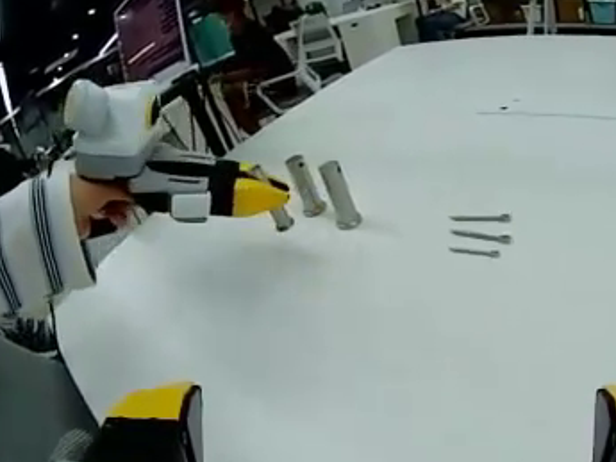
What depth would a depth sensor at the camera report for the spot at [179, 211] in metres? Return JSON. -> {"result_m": 0.282}
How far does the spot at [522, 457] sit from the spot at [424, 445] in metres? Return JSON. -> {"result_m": 0.054}
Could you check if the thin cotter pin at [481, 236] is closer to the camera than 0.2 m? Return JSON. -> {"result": false}
